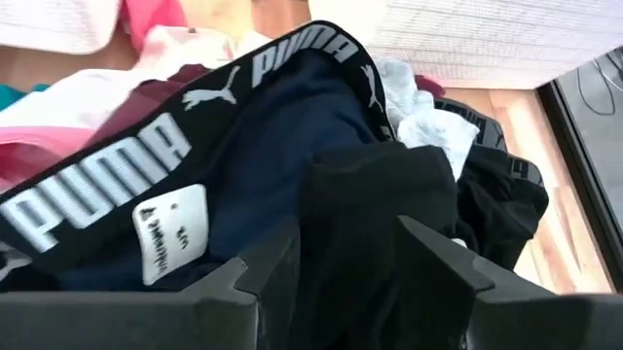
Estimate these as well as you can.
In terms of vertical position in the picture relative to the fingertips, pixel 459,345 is further down.
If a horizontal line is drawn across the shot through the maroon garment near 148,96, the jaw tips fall below it.
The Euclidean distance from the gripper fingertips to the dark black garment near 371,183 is 0.04 m.
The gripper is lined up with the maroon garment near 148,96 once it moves 0.10 m left and 0.04 m up.
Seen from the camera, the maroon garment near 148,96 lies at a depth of 0.18 m.
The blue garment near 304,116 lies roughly 0.09 m from the fingertips.
